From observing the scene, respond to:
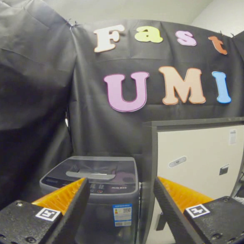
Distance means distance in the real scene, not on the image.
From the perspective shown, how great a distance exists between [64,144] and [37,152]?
0.098 meters

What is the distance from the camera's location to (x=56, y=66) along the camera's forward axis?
1.265 feet

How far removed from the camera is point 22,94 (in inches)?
12.29

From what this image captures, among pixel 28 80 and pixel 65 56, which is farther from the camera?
pixel 65 56

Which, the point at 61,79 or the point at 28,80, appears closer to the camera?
the point at 28,80

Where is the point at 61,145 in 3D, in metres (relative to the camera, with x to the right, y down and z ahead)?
(-0.193, 0.084, 0.403)

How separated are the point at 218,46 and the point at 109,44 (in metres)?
0.463

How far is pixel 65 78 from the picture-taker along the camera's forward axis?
416 millimetres

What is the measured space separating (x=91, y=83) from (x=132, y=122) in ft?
0.660

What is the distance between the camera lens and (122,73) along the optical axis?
42.0cm

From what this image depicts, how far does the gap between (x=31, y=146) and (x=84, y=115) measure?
20.6 cm

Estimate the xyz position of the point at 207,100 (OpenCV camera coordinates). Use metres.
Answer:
(0.288, -0.083, 0.391)

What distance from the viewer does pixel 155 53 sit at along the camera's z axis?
15.87 inches

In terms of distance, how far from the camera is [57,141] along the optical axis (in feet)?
1.306

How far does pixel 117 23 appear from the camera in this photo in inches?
16.01

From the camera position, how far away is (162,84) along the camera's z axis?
409mm
